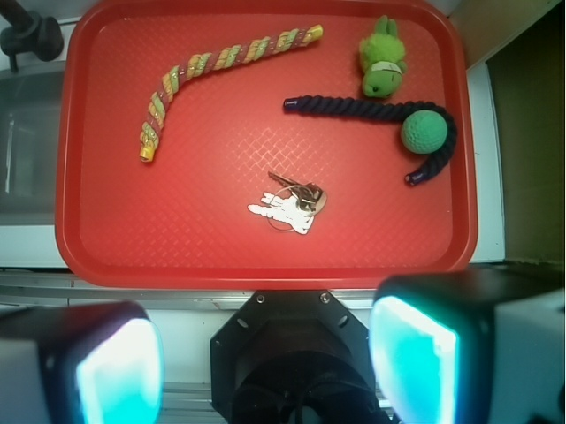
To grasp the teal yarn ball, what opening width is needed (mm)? about 42mm
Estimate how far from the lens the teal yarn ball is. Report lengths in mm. about 261mm
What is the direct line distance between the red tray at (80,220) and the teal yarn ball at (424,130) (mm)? about 341mm
